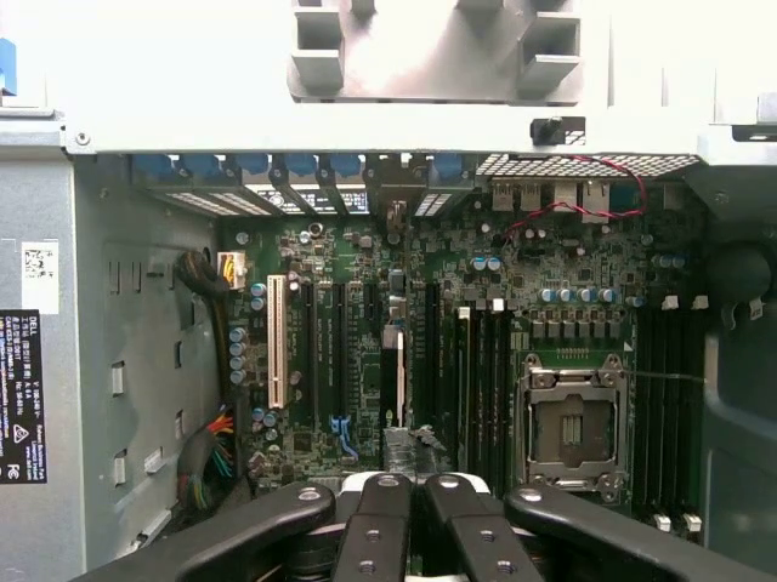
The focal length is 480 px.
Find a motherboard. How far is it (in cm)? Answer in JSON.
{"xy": [474, 332], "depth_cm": 31.3}
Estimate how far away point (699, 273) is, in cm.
31.7
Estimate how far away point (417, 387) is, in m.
0.319
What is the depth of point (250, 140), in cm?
16.5
